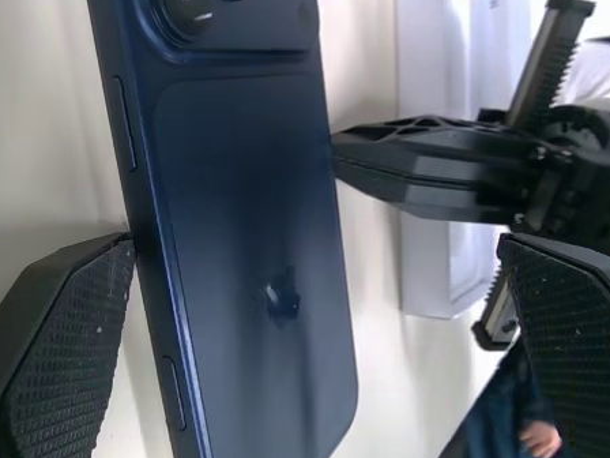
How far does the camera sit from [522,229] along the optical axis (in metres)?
0.18

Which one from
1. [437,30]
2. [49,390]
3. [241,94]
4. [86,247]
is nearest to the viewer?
[49,390]

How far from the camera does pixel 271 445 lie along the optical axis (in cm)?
12.6

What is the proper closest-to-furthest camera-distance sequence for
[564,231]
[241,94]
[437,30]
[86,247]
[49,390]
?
[49,390]
[86,247]
[241,94]
[564,231]
[437,30]

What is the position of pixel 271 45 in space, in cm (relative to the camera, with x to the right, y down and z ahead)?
(-0.8, -4.2, 12.1)

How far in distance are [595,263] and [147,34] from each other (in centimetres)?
8.0

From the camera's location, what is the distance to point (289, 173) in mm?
131

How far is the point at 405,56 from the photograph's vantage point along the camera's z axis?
8.91 inches

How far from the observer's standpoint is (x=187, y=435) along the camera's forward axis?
0.11 meters

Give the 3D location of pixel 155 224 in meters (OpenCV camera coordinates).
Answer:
(-0.026, -0.001, 0.095)

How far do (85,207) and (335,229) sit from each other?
76mm

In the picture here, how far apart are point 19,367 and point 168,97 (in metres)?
0.05

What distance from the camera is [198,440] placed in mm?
107

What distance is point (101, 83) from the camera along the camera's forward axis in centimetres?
9.3

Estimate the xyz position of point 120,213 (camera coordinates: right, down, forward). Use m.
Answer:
(-0.033, -0.003, 0.096)

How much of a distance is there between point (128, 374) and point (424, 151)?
10.3 cm

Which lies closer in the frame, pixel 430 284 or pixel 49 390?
pixel 49 390

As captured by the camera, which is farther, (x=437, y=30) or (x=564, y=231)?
(x=437, y=30)

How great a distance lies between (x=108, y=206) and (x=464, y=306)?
18.4cm

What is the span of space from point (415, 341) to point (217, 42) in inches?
7.37

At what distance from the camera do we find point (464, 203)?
6.81 inches

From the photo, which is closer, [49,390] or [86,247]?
[49,390]

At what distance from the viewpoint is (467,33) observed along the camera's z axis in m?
0.27
